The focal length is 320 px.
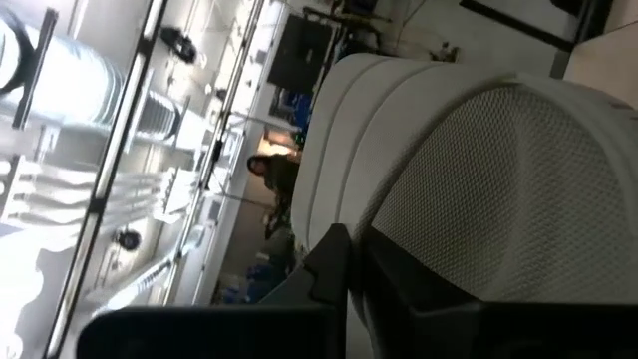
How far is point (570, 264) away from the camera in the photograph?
0.343 ft

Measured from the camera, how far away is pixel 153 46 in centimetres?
233.2

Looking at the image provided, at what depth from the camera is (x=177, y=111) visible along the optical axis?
3887 mm

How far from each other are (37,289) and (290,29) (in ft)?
9.07

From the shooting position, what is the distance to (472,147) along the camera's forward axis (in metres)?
0.12

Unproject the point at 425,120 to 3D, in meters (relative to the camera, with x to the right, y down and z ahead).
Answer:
(0.029, -0.017, 0.090)

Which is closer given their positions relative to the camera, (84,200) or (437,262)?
(437,262)

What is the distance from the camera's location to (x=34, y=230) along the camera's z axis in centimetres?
215.2

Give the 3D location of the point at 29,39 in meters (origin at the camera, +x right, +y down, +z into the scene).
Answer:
(-1.582, -0.774, 1.730)

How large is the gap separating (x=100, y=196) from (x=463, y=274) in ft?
8.97

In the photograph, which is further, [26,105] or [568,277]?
[26,105]

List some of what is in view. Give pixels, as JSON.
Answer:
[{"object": "ribbed strap", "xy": [369, 120]}]

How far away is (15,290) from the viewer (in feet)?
6.99

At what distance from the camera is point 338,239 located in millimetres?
91

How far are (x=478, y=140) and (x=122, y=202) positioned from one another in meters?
4.06

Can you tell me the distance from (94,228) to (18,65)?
114.8cm

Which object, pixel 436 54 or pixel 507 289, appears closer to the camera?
pixel 507 289

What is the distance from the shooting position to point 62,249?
2402 mm
